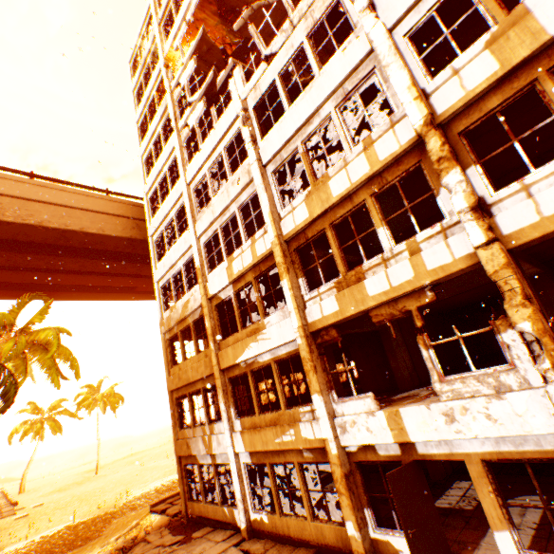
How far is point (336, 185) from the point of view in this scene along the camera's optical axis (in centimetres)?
830

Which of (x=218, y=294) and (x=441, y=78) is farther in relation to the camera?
(x=218, y=294)

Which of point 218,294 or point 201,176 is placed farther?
point 201,176

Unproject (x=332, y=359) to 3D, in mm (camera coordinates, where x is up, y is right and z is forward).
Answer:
(-2428, 1639, 8847)

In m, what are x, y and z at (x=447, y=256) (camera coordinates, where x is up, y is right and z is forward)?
(0.40, 3.44, 6.10)

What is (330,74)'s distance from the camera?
8.70 meters

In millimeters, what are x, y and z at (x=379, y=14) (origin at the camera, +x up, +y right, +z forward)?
(6429, 2534, 7647)

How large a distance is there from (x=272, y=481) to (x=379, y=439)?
4655mm

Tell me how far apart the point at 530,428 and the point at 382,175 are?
5805 mm

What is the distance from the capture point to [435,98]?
6.50 m

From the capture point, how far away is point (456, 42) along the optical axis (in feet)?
27.8

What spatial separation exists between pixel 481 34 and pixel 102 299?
31484 mm

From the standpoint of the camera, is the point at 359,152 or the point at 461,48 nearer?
the point at 359,152

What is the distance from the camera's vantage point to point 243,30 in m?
14.4

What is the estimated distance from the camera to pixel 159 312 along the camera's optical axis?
16712 mm

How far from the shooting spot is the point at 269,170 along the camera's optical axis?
10621 mm

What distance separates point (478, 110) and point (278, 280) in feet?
30.5

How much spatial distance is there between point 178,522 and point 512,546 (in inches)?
549

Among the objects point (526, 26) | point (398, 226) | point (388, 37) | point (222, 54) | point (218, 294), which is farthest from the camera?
point (222, 54)

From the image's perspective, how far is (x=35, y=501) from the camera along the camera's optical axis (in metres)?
27.4

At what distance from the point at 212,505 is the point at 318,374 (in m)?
8.55

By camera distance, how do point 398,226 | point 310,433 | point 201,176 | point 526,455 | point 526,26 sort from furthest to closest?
point 201,176 → point 398,226 → point 310,433 → point 526,26 → point 526,455

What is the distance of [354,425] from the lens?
7.39 metres
